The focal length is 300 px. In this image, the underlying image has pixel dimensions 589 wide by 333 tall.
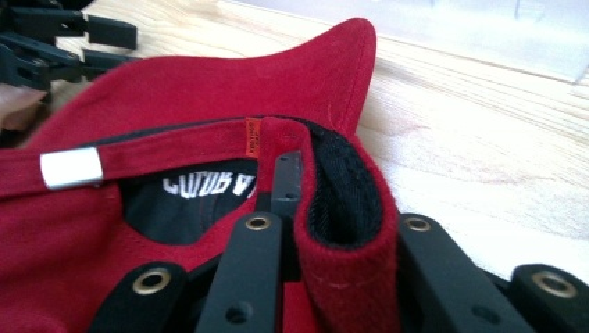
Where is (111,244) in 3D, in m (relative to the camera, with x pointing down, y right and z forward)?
(0.037, -0.084, 0.139)

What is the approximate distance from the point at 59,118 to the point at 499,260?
23.0 cm

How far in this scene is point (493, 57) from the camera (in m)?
0.157

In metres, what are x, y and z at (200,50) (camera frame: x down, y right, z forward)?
(-0.100, -0.077, 0.256)

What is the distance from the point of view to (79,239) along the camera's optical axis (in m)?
0.134

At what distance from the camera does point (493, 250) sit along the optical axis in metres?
0.112

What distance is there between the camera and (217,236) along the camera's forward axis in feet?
0.449

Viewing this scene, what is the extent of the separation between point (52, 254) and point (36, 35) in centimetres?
20.9

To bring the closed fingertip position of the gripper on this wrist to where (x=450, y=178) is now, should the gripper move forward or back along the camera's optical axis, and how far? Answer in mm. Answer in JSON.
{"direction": "forward", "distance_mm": 22}

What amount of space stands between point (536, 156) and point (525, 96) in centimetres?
3.4

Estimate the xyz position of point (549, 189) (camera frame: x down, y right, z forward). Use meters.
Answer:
(0.009, 0.102, 0.117)

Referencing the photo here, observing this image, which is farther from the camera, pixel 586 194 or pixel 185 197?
pixel 185 197

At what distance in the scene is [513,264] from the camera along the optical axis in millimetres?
108

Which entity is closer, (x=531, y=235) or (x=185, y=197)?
(x=531, y=235)

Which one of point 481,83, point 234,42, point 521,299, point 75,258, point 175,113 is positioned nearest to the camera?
point 521,299

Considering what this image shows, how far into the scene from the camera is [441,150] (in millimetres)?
140

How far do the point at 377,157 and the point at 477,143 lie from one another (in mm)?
45

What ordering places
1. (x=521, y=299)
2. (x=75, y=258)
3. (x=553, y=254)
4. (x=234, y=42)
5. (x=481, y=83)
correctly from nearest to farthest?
1. (x=521, y=299)
2. (x=553, y=254)
3. (x=75, y=258)
4. (x=481, y=83)
5. (x=234, y=42)

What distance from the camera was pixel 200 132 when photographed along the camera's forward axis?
0.150 meters

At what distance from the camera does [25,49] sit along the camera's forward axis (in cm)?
20.0

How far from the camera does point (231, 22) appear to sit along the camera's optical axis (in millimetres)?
265

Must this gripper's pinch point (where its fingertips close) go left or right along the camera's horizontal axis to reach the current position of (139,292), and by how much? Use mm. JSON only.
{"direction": "left", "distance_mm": 37}

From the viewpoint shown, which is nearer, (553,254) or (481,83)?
(553,254)

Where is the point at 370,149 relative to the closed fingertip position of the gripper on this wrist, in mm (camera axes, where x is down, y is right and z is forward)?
(-12, 31, 42)

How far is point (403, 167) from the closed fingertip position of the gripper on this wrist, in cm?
5.4

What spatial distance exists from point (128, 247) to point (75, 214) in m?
0.028
